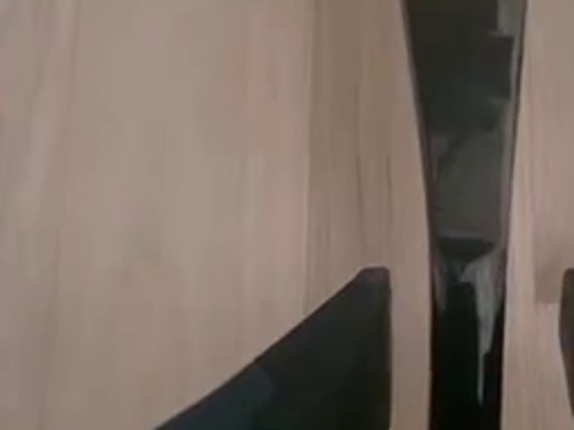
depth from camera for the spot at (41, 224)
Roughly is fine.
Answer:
15 centimetres
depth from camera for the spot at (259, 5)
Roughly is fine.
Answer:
15 centimetres
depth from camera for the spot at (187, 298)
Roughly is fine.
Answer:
14 centimetres
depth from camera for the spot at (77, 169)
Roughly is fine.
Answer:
15 centimetres
